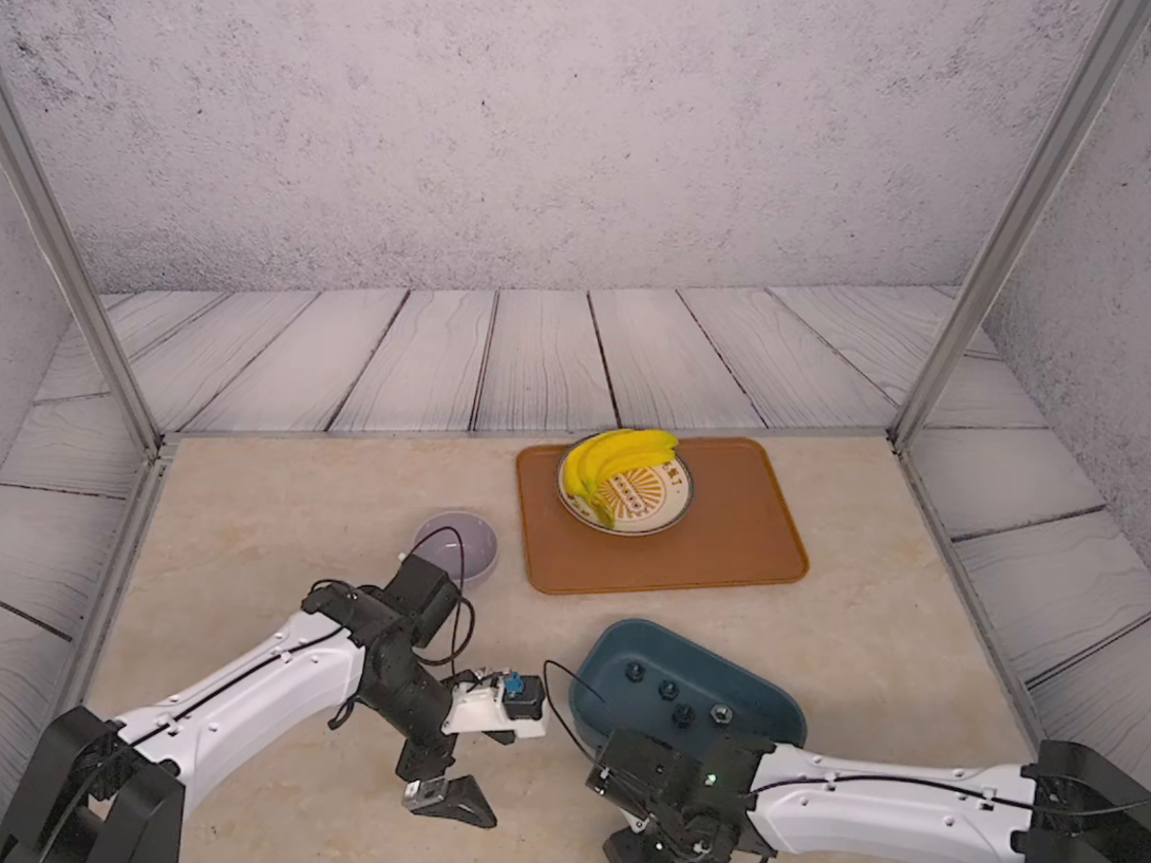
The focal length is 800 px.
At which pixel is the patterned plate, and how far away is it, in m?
(630, 484), 1.159 m
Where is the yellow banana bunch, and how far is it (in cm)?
(590, 461), 111.6 cm
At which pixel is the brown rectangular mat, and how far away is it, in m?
(738, 524), 1.100 m
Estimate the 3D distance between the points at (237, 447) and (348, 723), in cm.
67.0
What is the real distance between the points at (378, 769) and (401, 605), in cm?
29.8
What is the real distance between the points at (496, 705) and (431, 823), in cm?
25.5
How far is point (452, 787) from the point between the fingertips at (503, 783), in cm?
9.5
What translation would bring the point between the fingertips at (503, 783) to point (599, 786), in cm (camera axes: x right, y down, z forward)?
8.0, -2.7, -8.1
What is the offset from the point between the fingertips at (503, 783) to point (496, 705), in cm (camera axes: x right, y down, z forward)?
-0.7, -9.7, -8.4
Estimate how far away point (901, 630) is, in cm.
101.6
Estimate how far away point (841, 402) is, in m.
1.24
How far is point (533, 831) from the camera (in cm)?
85.6
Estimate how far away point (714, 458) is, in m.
1.19
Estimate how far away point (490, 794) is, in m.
0.88
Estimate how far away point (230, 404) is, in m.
1.23
